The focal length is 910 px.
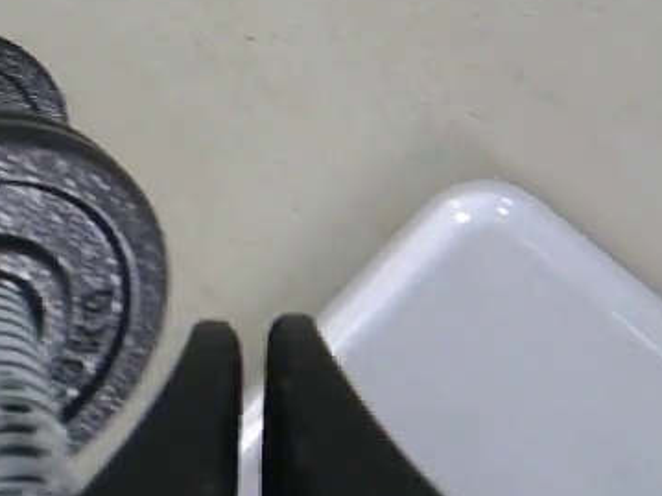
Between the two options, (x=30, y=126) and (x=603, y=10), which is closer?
(x=30, y=126)

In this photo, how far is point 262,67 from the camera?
435 mm

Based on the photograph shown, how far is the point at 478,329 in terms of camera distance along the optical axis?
1.309ft

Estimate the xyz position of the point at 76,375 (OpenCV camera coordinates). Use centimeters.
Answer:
(-6.5, 3.3, 23.5)

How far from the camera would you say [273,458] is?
0.280 ft

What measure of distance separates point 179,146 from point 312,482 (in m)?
0.365

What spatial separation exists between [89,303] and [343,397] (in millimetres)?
147

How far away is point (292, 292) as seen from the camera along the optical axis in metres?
0.413

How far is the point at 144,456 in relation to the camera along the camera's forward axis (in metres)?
0.084

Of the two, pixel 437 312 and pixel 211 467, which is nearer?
pixel 211 467

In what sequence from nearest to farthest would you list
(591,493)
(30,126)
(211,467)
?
1. (211,467)
2. (30,126)
3. (591,493)

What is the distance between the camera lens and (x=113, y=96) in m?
0.443

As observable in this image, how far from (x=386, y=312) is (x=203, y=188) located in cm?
10.3

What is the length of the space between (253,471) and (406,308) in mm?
307

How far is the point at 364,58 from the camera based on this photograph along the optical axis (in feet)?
1.409

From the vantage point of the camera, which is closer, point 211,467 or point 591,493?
point 211,467

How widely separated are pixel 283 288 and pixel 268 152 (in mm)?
65

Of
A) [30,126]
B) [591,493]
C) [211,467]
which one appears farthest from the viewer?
[591,493]

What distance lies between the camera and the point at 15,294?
0.213 m

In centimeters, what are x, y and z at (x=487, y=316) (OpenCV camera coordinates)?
(6.6, 2.8, 39.9)

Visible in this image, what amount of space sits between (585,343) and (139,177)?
212 millimetres

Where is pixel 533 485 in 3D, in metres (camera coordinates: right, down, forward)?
(0.079, 0.093, 0.385)

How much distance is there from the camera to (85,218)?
22.1 centimetres
